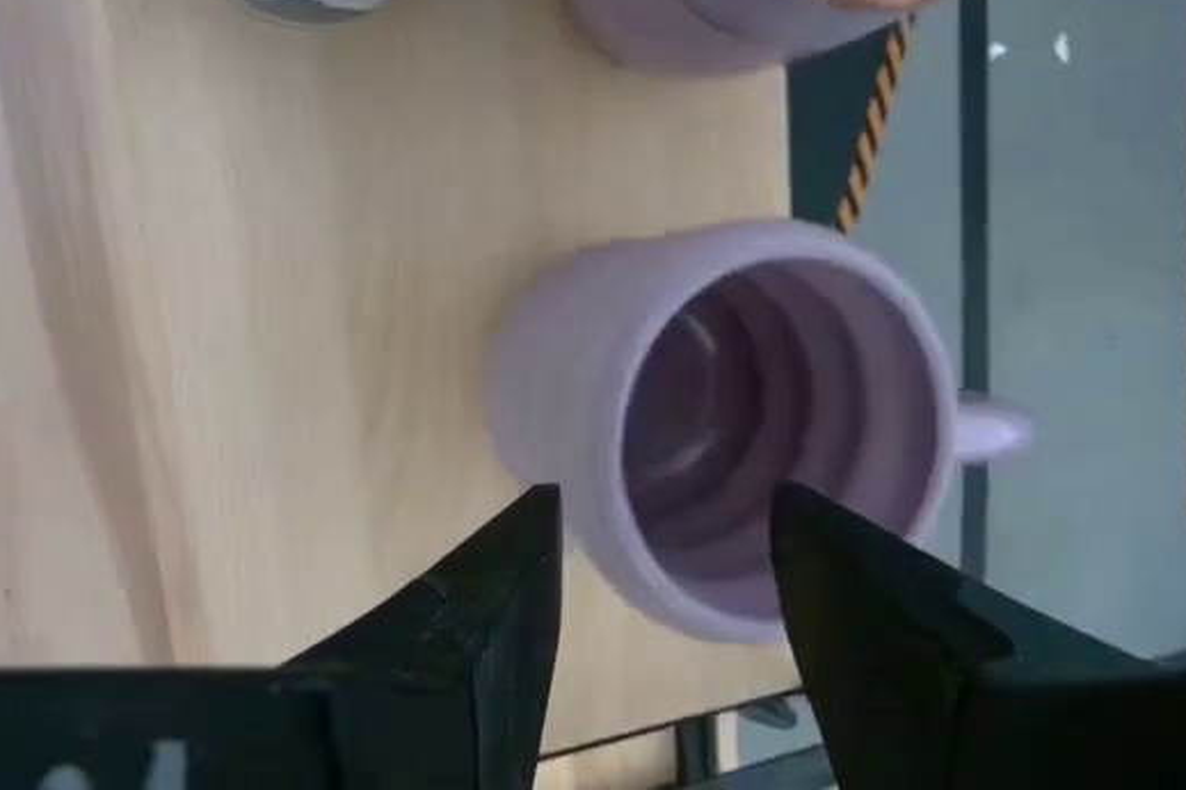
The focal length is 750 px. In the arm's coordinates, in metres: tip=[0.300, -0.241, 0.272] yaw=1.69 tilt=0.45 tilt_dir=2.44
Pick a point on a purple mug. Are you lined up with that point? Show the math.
Purple mug: pixel (684, 21)
Where the gripper would land: (505, 421)
Gap right in the image ≈ 0.024 m
Gap up in the image ≈ 0.094 m
Image right, in the arm's axes = (cos(yaw), sin(yaw)) = (cos(1.69), sin(1.69)) = (-0.119, 0.993)
Image up, in the arm's axes = (-sin(yaw), cos(yaw)) = (-0.993, -0.119)
Move = gap right · image right + gap up · image up = 0.024 · (-0.119, 0.993) + 0.094 · (-0.993, -0.119) = (-0.096, 0.013) m
Goal = tip + move = (0.300, -0.241) + (-0.096, 0.013) = (0.204, -0.228) m
Distance to move = √((-0.096)² + 0.013²) = 0.097 m
Lined up (within 0.02 m)? 0.097 ≥ 0.02, so no
